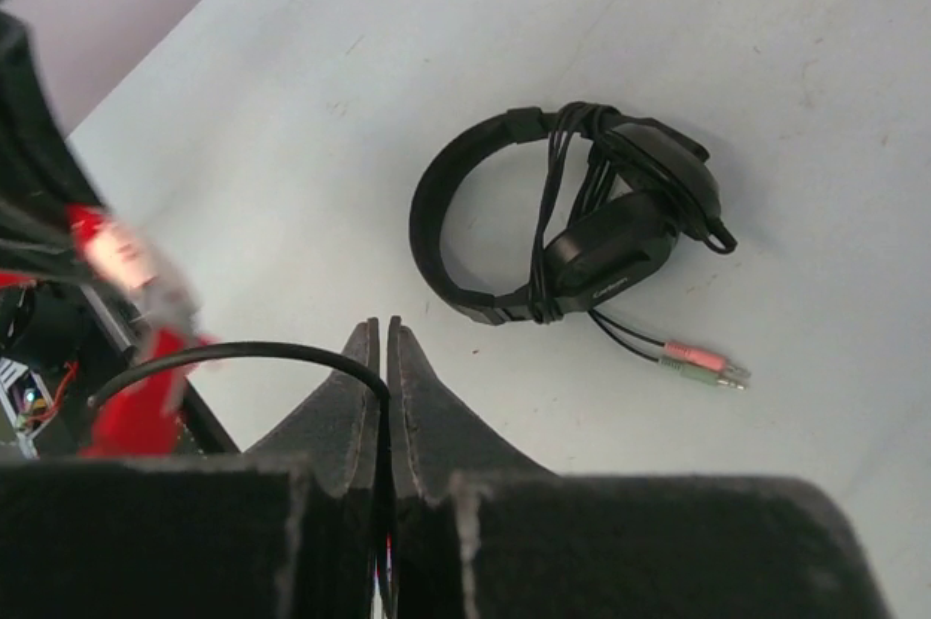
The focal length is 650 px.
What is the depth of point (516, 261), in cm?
45.1
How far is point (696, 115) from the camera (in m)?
0.447
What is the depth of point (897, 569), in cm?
30.5
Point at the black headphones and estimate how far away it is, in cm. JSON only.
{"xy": [611, 247], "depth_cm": 36.2}
